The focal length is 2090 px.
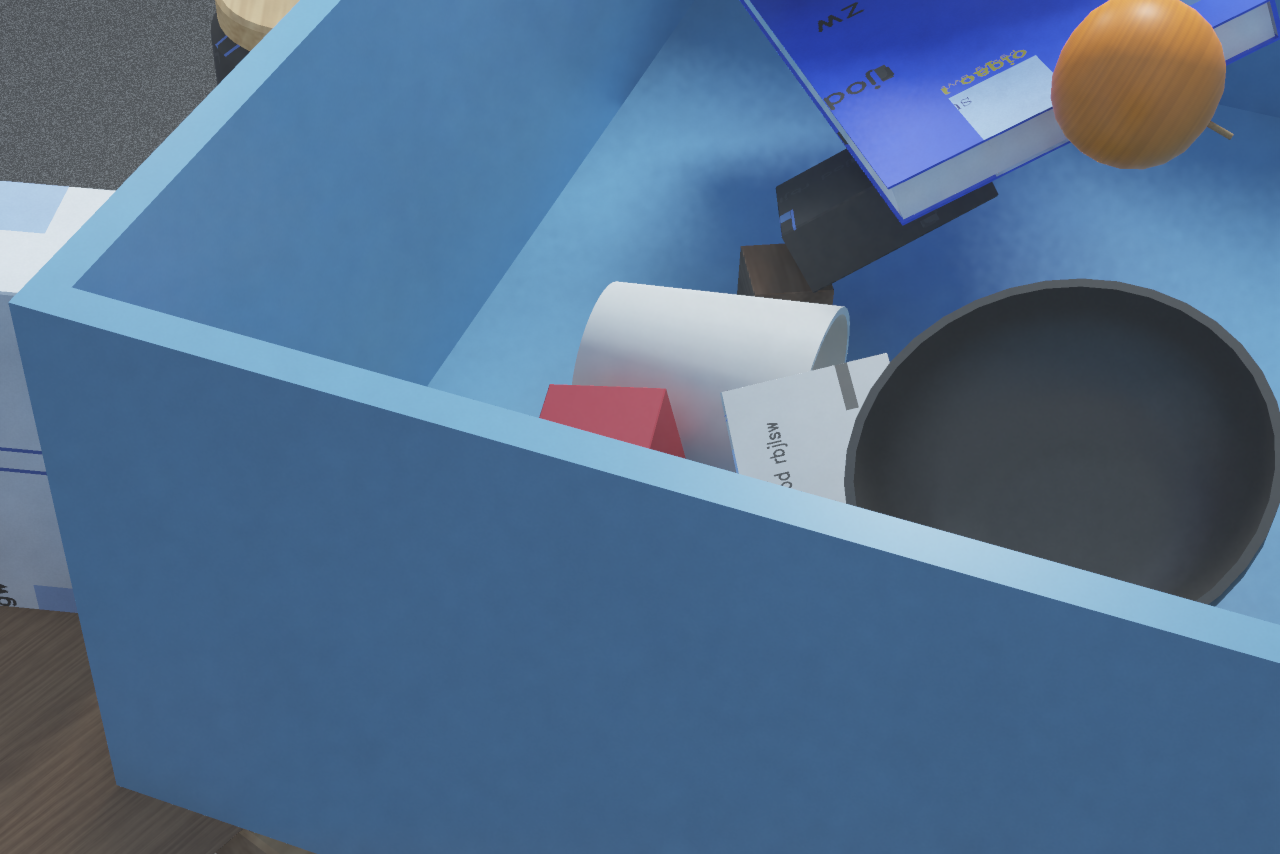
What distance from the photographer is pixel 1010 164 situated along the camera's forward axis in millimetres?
808

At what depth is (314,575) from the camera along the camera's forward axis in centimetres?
62.2

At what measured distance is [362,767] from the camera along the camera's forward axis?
2.223ft

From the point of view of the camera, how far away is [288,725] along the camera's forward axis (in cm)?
67.8

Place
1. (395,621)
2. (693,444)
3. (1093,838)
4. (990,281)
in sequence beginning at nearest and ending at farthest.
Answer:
(1093,838), (395,621), (693,444), (990,281)

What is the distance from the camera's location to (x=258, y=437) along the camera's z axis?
1.937 feet

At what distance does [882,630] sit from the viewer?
21.61 inches

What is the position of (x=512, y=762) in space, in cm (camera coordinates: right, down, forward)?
(-3.9, 10.4, 64.6)

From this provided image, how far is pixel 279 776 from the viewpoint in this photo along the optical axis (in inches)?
27.52

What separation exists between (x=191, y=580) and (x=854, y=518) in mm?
223

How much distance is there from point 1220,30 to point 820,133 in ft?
0.925

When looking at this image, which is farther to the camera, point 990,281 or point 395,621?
point 990,281

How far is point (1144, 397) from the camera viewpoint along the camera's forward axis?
0.645 m

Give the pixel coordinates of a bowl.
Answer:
(1079, 435)

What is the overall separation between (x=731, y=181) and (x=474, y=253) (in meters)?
0.162

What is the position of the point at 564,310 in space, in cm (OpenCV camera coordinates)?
(-3.4, -5.2, 93.8)

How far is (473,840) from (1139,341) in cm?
26.6
